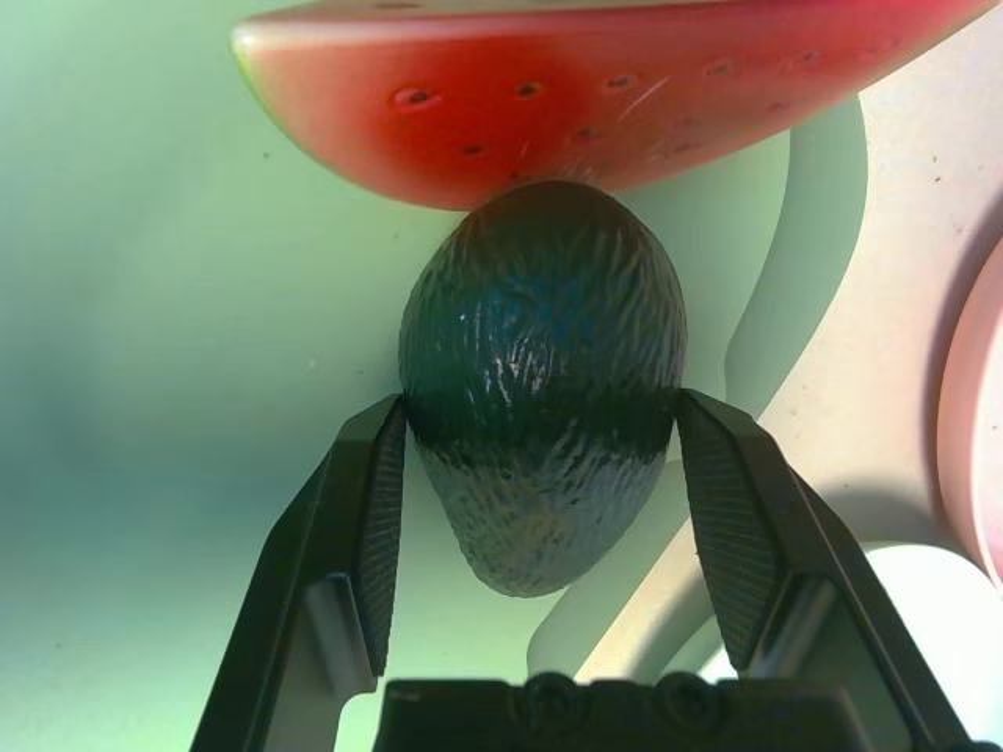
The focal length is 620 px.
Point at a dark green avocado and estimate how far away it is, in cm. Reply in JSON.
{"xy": [544, 325], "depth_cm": 10.2}
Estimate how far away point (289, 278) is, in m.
0.13
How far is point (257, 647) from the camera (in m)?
0.07
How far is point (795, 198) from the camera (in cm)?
16.8
